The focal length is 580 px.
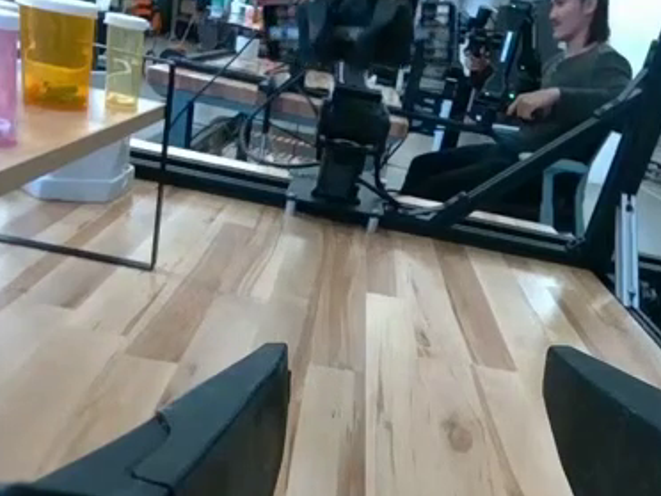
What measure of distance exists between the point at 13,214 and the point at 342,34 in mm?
366

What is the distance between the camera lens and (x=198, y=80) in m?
1.716

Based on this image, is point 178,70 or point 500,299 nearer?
point 500,299

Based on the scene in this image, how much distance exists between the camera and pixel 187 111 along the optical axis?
1.829 metres

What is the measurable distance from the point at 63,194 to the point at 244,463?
2.063 feet

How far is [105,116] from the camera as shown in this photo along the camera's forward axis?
397mm

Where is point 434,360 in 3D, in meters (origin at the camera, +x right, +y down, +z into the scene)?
(0.087, 0.093, 0.472)

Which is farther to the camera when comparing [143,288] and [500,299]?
[500,299]

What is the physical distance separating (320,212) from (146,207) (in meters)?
0.208

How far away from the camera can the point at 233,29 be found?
7.227 ft

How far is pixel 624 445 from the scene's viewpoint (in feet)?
0.245

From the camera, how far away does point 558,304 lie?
63.0 cm

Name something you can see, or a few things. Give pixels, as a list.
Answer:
- person (569, 73)

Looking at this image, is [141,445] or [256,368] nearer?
[141,445]

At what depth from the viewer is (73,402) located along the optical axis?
1.150ft

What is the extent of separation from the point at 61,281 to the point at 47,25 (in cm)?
20.3

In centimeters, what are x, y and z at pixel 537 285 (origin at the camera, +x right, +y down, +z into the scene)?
(25.1, 4.5, 67.7)

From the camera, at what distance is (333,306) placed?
1.725 ft
